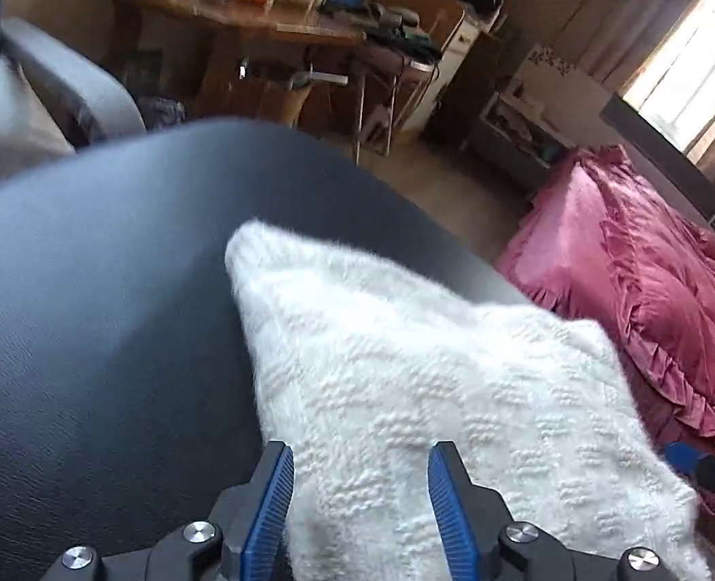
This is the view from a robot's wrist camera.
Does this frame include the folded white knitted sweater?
Yes.
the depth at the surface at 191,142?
342 mm.
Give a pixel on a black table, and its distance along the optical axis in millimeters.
30,341, 169 mm
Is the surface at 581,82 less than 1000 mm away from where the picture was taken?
No.
